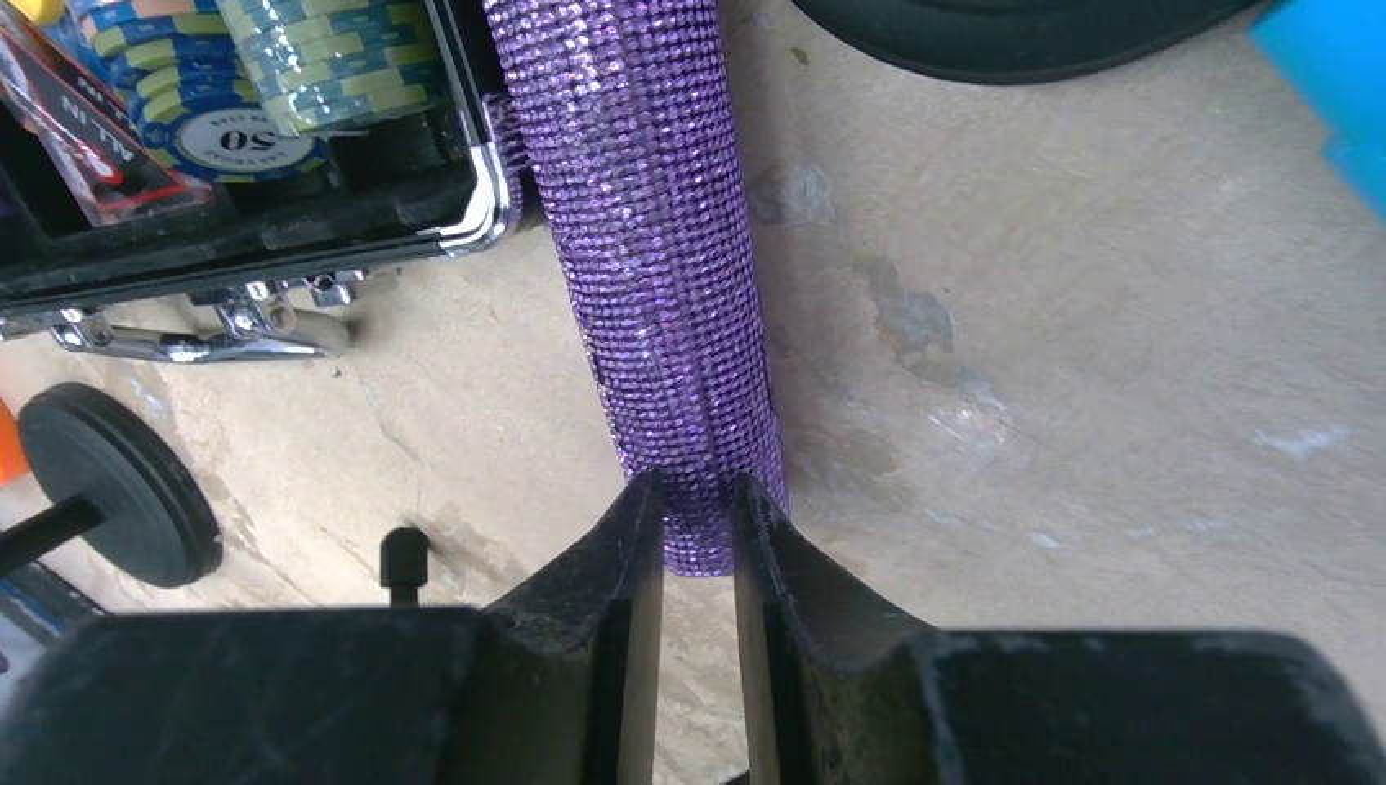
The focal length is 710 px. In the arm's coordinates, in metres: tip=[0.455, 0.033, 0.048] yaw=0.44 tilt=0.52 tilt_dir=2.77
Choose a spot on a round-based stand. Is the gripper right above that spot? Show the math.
Round-based stand: pixel (118, 483)
Going straight down, the gripper lands at: (754, 443)
Error right in the picture ≈ -0.290 m
Error up in the picture ≈ -0.078 m
Picture right, in the arm's axes = (cos(yaw), sin(yaw)) = (cos(0.44), sin(0.44)) = (0.905, 0.426)
Picture up, in the arm's axes = (-sin(yaw), cos(yaw)) = (-0.426, 0.905)
Move = error right × picture right + error up × picture up = -0.290 × (0.905, 0.426) + (-0.078) × (-0.426, 0.905) = (-0.229, -0.194) m
Target = tip + move = (0.455, 0.033) + (-0.229, -0.194) = (0.226, -0.161) m
Length of the move = √((-0.229)² + (-0.194)²) = 0.300 m
Lined up (within 0.02 m)? 0.300 ≥ 0.02, so no
